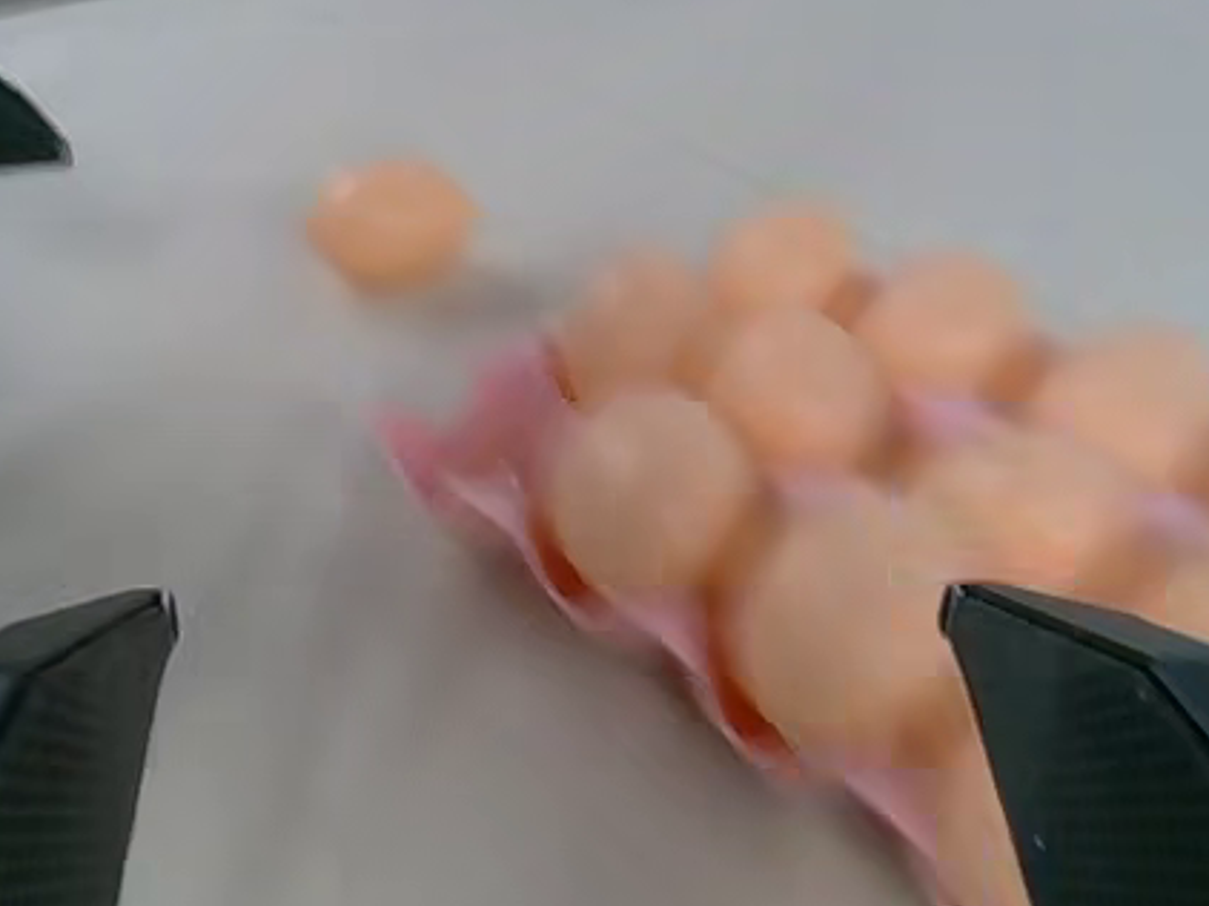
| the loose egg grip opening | 50 millimeters |
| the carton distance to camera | 247 millimeters |
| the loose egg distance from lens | 323 millimeters |
